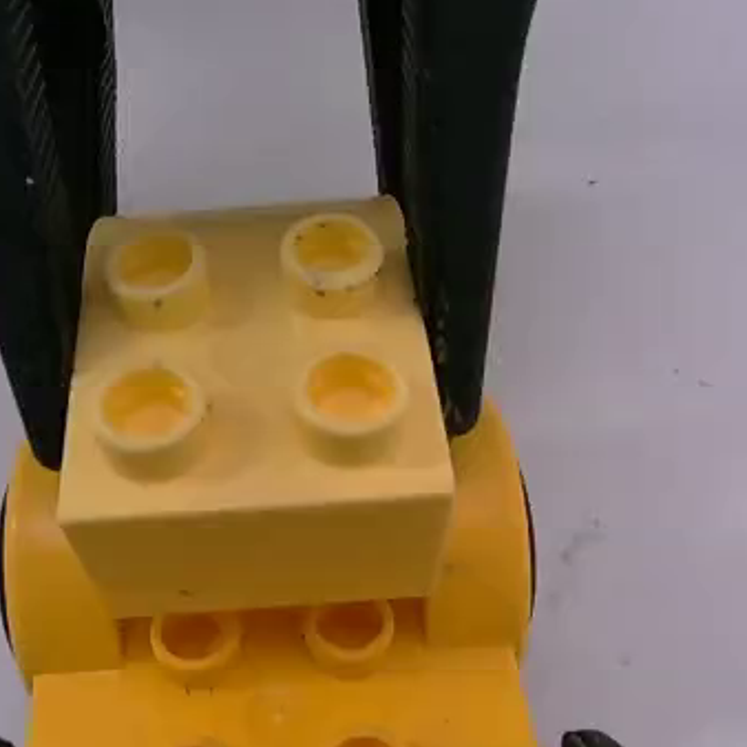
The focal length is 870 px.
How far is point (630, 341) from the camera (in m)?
0.15
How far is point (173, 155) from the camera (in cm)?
19.5
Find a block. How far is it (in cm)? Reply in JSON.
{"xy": [257, 463], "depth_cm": 7.3}
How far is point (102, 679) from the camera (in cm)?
9.2
